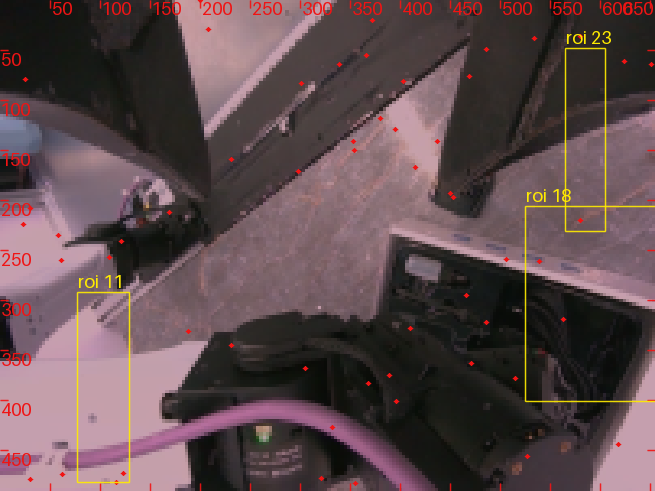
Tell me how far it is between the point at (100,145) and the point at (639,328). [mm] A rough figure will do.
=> 347
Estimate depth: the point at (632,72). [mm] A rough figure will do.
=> 56
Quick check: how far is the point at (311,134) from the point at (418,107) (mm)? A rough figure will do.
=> 124
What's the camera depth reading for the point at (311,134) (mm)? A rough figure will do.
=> 453
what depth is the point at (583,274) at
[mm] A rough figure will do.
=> 308
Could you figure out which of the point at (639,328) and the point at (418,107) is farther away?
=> point at (418,107)
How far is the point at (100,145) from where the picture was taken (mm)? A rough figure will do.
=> 93
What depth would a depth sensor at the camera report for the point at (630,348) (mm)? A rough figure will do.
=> 291
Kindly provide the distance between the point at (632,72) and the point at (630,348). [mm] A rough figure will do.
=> 315
